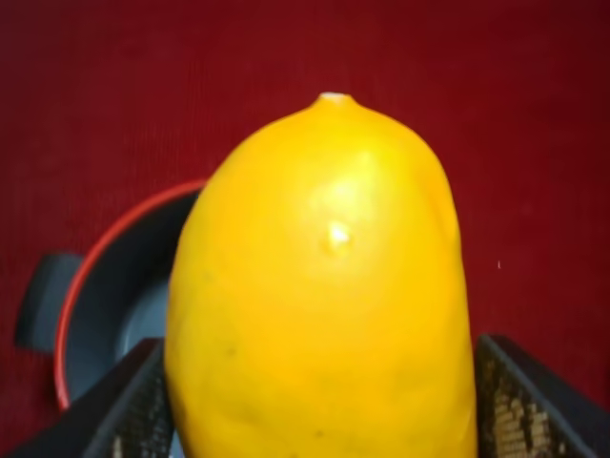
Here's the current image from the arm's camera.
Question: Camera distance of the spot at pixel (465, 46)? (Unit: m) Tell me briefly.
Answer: 0.363 m, roughly.

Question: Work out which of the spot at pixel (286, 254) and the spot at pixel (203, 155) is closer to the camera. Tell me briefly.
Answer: Looks like the spot at pixel (286, 254).

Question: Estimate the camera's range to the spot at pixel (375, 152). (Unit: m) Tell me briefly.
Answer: Around 0.093 m.

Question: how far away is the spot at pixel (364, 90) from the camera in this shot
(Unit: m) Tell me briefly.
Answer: I'd estimate 0.352 m.

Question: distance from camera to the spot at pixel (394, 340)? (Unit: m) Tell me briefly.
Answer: That's 0.086 m.

